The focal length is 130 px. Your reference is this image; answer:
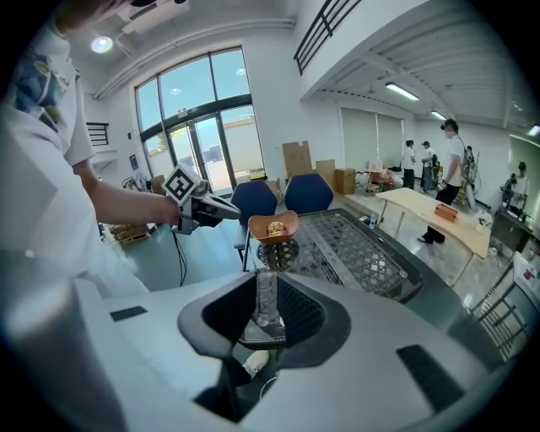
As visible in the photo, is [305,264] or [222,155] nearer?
[305,264]

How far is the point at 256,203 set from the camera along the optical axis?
46.41 inches

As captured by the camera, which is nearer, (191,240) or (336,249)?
(336,249)

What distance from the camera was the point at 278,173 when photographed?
337.7 centimetres

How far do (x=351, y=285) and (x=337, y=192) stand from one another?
361.4 centimetres

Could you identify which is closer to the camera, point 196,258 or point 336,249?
point 336,249

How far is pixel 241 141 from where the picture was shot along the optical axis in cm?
320.9

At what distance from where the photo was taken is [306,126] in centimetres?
293.9

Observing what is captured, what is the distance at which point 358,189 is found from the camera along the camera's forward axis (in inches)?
140.50

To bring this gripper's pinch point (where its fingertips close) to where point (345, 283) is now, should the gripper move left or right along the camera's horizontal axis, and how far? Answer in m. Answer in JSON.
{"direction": "right", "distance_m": 0.252}

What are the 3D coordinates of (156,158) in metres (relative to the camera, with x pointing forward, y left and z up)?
(2.945, 3.445, 1.708)

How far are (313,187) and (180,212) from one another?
1.055 metres

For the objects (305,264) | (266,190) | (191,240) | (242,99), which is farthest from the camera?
(242,99)

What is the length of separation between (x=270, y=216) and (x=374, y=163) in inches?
147.14

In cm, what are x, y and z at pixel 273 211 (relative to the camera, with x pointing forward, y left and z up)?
(122.3, -4.0, 2.7)

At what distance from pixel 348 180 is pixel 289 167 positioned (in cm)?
170.9

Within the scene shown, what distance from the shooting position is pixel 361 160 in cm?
347.1

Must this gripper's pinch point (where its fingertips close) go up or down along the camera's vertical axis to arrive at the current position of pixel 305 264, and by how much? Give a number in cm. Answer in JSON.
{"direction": "down", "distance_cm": 14.0}

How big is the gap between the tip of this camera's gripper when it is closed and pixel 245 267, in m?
0.414

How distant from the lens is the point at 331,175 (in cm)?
339.3

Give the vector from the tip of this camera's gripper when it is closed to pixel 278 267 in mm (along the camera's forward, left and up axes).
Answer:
(367, -40, -153)

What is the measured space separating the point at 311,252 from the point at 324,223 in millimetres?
250

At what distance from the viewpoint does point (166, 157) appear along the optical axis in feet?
9.844

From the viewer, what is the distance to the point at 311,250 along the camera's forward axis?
52.4 cm

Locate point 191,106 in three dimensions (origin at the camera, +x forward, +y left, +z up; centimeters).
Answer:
(255.2, 215.7, 295.9)

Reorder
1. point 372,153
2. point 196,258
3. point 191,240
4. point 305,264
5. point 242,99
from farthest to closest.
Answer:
point 372,153 > point 242,99 > point 191,240 > point 196,258 > point 305,264

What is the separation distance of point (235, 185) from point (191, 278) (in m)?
2.823
